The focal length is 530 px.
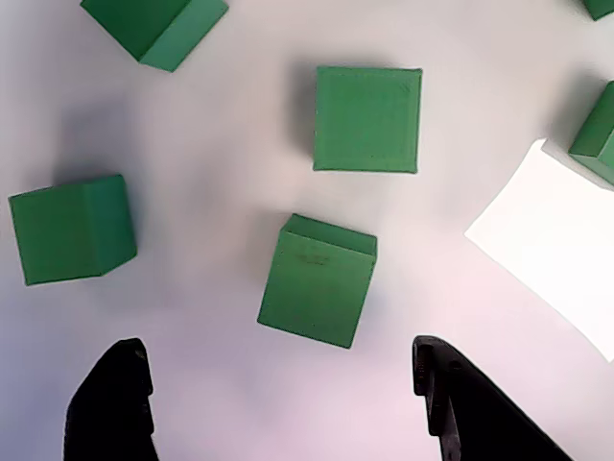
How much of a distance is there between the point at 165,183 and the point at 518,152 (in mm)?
89

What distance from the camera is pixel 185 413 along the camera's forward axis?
135 mm

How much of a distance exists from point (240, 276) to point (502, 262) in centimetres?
6.6

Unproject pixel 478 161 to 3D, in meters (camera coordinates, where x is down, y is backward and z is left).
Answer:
(-0.016, -0.125, -0.033)

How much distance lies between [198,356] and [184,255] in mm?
28

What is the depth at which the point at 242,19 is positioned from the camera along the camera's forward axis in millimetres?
122

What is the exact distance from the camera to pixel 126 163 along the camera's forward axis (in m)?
0.13

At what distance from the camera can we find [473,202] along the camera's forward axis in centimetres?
12.6

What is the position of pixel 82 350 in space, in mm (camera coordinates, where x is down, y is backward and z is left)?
(36, -134, 78)

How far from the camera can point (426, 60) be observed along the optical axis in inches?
4.82

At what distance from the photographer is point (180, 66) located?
0.12 m

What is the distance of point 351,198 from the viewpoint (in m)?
0.13

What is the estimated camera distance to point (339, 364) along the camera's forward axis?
0.13 meters

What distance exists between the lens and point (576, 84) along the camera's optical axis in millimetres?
122

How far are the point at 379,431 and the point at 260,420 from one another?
33mm

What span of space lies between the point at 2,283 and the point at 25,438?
0.06m

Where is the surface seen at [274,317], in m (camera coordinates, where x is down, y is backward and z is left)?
(0.019, -0.109, 0.015)

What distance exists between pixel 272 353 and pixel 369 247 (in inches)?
1.62
